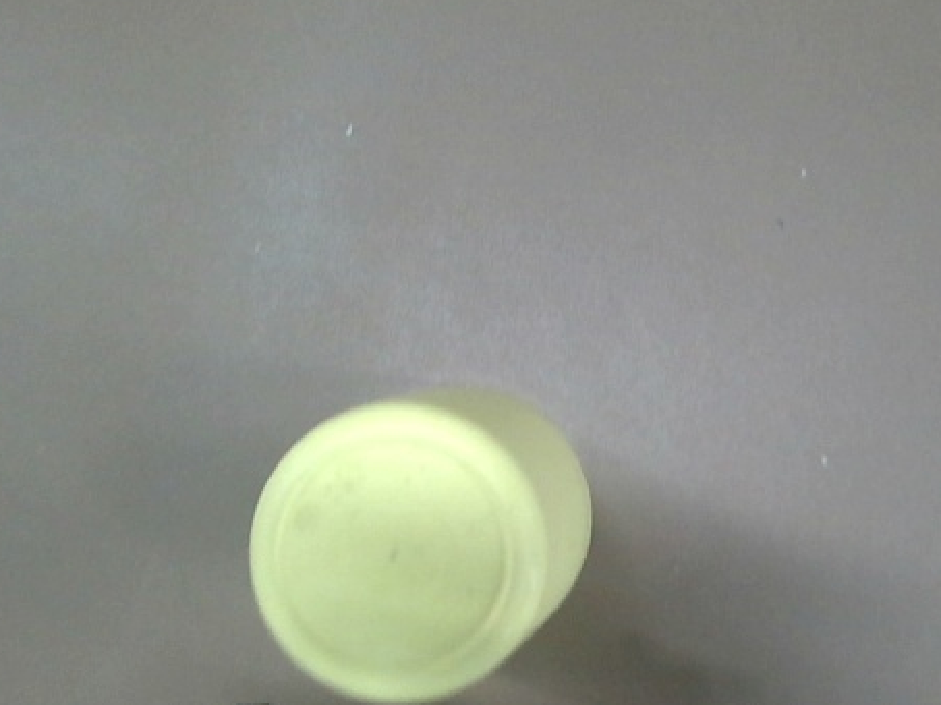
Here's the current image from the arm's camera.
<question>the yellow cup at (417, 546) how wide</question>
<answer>About 0.055 metres</answer>
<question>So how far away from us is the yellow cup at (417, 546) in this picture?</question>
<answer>About 0.143 metres</answer>
